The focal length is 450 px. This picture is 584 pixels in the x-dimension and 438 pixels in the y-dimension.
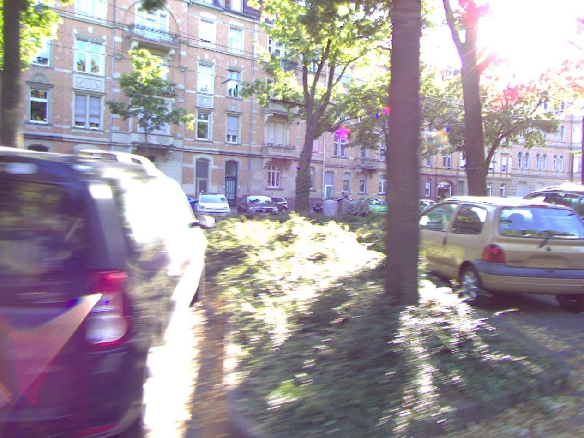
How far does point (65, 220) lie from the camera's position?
2.02 metres

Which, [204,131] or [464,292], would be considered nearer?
[464,292]

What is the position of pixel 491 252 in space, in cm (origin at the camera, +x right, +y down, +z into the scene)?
(253, 40, 616)

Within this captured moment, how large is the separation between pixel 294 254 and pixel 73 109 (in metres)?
30.2

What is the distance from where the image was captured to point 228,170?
41.3 metres

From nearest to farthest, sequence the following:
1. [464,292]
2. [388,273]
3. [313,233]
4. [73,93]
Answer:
[388,273] < [464,292] < [313,233] < [73,93]

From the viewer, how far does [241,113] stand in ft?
131

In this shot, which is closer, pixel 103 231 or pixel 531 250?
pixel 103 231

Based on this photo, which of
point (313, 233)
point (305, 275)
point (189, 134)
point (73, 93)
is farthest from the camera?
point (189, 134)

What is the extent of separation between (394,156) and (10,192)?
2.85 m

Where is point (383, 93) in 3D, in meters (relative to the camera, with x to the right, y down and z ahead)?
(0.75, -1.01, 3.85)

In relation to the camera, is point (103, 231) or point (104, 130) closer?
point (103, 231)

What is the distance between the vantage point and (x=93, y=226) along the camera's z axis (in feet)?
6.64

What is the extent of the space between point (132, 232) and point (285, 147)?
40.0 metres

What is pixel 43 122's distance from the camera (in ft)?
96.6

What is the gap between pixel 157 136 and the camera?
33.7 meters

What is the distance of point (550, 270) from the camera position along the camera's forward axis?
6.22 meters

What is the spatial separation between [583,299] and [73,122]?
105 feet

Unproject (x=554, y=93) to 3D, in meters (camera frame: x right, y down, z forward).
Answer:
(19.96, -9.32, 37.04)

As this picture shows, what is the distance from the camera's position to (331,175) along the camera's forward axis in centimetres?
4757

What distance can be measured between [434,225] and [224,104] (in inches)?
1323

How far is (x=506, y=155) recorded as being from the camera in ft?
219

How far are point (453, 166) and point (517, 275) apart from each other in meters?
58.1
